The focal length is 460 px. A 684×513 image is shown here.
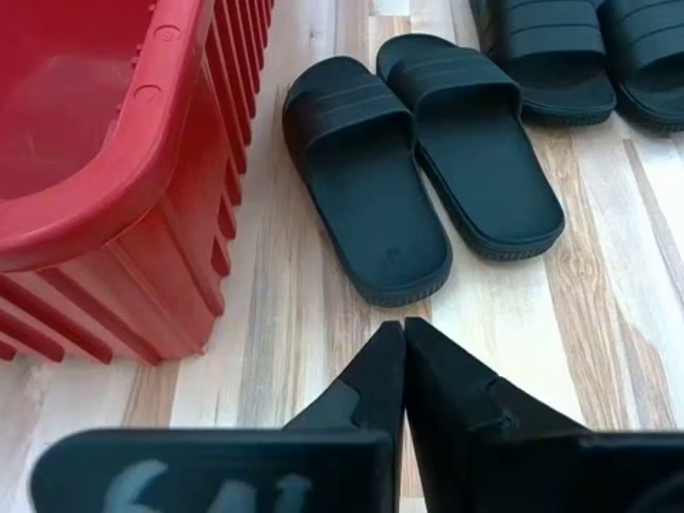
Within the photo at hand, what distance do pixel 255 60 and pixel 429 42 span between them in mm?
156

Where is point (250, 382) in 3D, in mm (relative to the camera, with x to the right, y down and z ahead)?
(-62, 86, 315)

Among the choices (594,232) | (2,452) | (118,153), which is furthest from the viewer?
(594,232)

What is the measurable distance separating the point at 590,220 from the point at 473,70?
0.154 m

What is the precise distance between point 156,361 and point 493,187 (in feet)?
0.899

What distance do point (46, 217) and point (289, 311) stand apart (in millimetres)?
211

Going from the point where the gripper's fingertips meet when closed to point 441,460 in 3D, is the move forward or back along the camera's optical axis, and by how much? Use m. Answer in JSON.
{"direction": "back", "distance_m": 0.035}

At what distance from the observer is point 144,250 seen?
203 millimetres

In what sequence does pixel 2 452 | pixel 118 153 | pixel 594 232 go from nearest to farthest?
pixel 118 153 → pixel 2 452 → pixel 594 232

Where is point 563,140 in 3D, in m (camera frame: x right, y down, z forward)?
(0.200, -0.105, 0.406)

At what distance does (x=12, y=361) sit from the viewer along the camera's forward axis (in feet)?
1.078

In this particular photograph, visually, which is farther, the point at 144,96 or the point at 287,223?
the point at 287,223

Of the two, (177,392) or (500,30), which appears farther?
(500,30)

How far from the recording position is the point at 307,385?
1.028 ft

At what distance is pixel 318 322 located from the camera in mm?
335

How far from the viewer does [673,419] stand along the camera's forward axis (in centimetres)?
29.2

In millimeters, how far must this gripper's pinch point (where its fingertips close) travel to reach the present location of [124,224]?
102

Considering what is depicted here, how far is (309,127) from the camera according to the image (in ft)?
1.151

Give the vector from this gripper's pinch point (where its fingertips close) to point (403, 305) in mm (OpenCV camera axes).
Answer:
(30, 16, 228)

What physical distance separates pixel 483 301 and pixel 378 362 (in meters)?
0.277

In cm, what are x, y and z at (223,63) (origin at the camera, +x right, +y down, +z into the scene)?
(-6.9, -11.2, 27.2)

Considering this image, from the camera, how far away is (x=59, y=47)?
1.475 feet

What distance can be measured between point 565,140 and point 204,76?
31.7 centimetres

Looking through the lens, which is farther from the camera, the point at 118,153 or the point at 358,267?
the point at 358,267

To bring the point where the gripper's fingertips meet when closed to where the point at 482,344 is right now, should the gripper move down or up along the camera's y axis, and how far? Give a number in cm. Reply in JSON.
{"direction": "down", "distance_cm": 4.2}

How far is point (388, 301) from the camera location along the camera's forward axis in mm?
317

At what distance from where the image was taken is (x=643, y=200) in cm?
37.3
